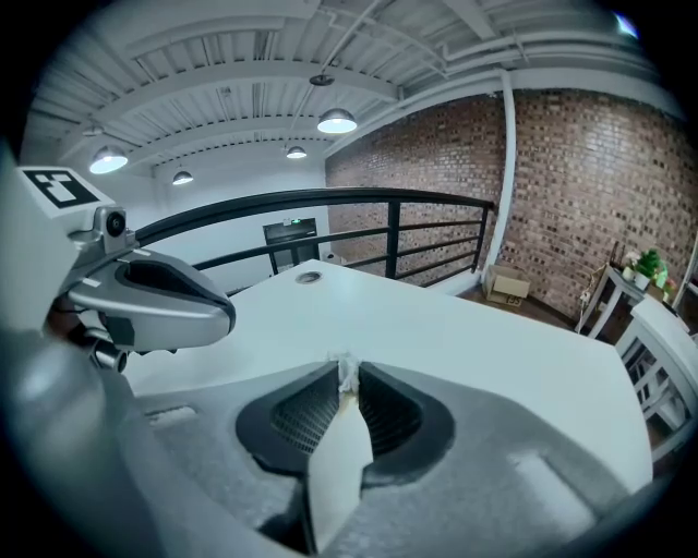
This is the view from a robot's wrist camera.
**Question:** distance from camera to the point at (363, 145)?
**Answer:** 10.6 feet.

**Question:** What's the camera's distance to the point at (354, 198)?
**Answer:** 2.5 feet.

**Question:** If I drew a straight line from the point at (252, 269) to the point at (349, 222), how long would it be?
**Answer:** 11.8 feet.

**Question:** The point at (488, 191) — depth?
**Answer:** 5.0 feet.

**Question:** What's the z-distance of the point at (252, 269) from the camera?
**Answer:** 16.9 feet.

